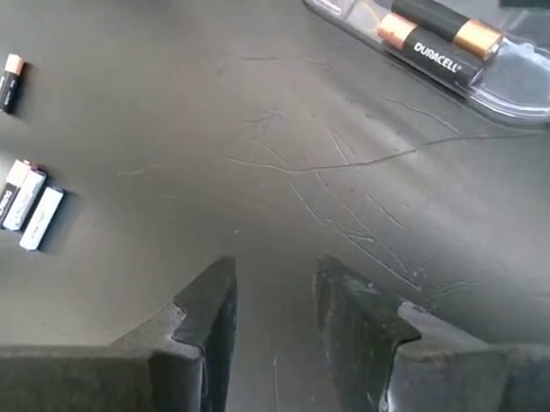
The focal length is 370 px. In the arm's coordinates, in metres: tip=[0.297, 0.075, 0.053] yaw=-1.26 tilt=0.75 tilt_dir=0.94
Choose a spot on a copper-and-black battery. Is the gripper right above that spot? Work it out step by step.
Copper-and-black battery: pixel (438, 41)
Where the gripper would land: (322, 278)
Gap right in the image ≈ 0.053 m
Gap up in the image ≈ 0.089 m
Image right, in the arm's axes = (cos(yaw), sin(yaw)) = (cos(-1.26), sin(-1.26)) = (0.306, -0.952)
Image up, in the arm's axes = (-sin(yaw), cos(yaw)) = (0.952, 0.306)
Move = gap right × image right + gap up × image up = 0.053 × (0.306, -0.952) + 0.089 × (0.952, 0.306) = (0.101, -0.023) m
New position = tip + move = (0.297, 0.075) + (0.101, -0.023) = (0.398, 0.052) m
Distance to move = √(0.101² + (-0.023)²) = 0.104 m
Lined up (within 0.02 m)? 0.104 ≥ 0.02, so no
